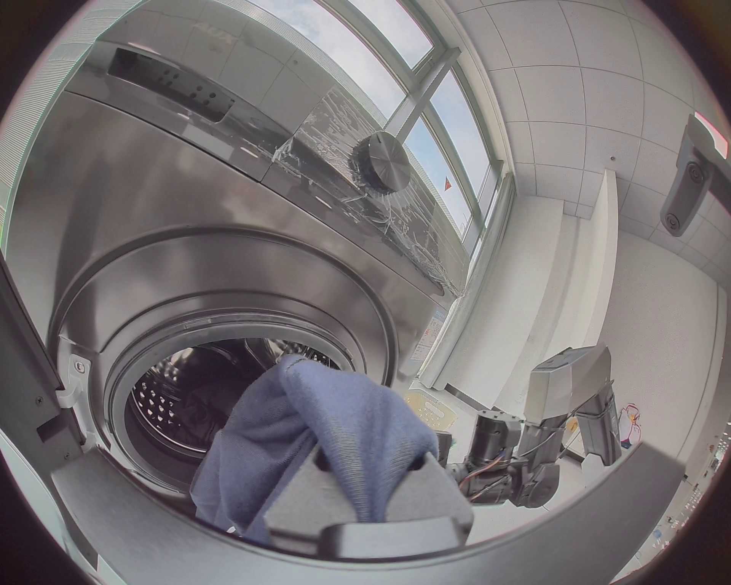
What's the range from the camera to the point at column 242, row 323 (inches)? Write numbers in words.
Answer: six inches
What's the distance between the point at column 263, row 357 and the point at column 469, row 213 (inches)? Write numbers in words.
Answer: ninety inches
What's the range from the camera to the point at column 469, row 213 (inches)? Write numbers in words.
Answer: seventy-six inches
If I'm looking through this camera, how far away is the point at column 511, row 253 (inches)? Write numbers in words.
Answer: eighty-one inches
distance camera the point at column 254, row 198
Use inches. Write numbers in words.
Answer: five inches
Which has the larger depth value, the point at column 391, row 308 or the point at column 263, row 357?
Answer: the point at column 263, row 357
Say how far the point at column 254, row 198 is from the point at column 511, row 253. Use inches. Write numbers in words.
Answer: one hundred seven inches
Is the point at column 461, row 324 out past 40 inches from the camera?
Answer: yes
